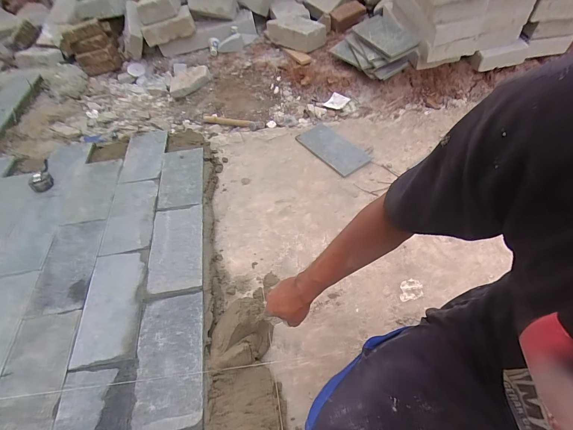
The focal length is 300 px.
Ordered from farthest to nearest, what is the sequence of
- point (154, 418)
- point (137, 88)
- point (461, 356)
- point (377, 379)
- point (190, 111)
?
point (137, 88), point (190, 111), point (154, 418), point (377, 379), point (461, 356)

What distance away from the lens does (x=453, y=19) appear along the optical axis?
1158 mm

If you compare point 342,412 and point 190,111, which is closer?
point 342,412

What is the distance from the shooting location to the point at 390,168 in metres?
1.126

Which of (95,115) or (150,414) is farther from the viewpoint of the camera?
(95,115)

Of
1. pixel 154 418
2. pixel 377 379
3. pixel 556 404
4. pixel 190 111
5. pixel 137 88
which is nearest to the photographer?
pixel 556 404

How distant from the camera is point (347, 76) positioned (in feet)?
4.889

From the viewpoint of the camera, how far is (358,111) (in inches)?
56.28

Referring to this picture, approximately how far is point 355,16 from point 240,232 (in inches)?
63.58

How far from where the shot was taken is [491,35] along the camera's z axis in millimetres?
1245

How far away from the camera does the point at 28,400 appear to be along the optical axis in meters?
0.633

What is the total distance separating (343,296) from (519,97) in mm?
683

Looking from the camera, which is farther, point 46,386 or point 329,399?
point 46,386

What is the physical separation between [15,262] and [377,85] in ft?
5.191

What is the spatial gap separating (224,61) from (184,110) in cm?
46.1

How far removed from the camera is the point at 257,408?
0.626m

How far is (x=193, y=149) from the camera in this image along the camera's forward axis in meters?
1.163

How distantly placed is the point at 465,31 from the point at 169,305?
1477mm

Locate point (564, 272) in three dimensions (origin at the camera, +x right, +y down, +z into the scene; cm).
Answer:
(18.9, 3.9, 20.3)

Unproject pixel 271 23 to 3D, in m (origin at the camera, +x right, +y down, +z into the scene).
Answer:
(-0.085, -1.099, 1.715)

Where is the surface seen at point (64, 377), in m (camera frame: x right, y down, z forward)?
(-0.489, 0.358, 0.658)

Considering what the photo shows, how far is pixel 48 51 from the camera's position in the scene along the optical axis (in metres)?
1.816

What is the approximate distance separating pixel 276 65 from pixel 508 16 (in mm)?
1035
